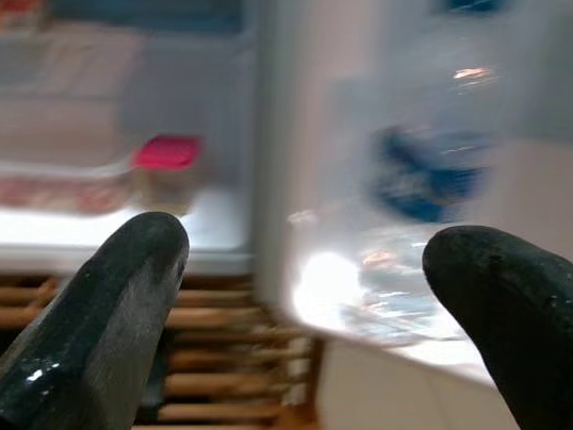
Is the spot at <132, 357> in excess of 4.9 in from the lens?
no
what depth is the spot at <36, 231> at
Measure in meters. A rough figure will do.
Depth: 0.46 m.
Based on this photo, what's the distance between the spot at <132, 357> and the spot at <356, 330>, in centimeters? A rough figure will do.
About 24 cm.
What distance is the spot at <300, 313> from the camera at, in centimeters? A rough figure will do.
Roughly 31 cm.
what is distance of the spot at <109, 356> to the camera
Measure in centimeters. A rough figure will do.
Close to 6 cm.
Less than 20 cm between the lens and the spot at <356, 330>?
no
